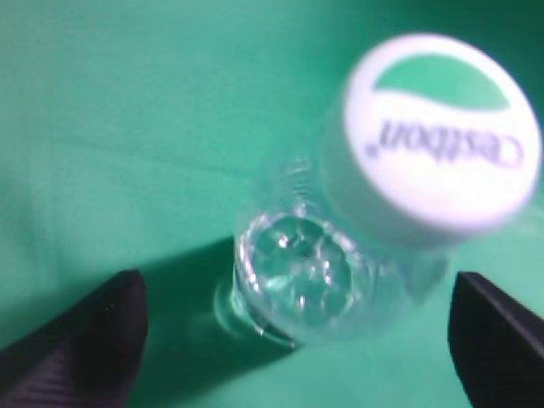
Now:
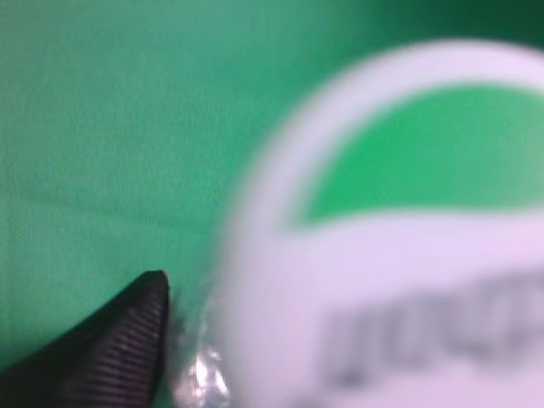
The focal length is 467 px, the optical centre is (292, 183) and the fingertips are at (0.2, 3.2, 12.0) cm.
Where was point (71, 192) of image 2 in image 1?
[100, 137]
